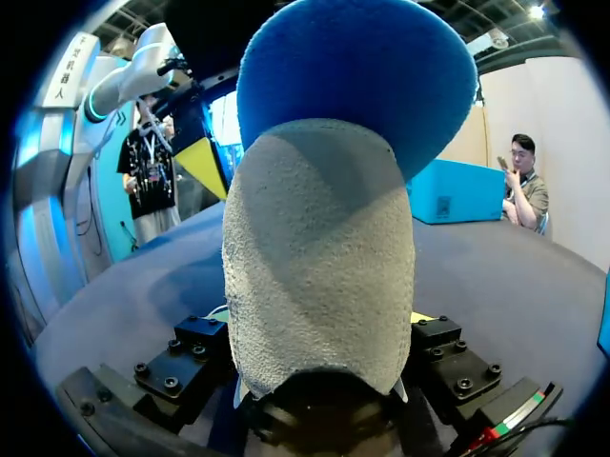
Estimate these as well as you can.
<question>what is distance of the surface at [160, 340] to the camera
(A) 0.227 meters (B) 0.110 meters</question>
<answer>(B) 0.110 meters</answer>
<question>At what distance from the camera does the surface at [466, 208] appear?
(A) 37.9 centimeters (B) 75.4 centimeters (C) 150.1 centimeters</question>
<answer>(A) 37.9 centimeters</answer>
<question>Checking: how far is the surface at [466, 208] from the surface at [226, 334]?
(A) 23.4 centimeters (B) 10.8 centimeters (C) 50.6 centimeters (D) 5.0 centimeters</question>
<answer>(C) 50.6 centimeters</answer>
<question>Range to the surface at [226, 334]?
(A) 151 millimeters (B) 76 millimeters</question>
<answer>(B) 76 millimeters</answer>
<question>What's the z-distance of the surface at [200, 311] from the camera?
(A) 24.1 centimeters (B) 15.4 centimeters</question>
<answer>(B) 15.4 centimeters</answer>
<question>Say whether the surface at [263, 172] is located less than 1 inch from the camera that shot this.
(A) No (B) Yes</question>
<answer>(A) No</answer>
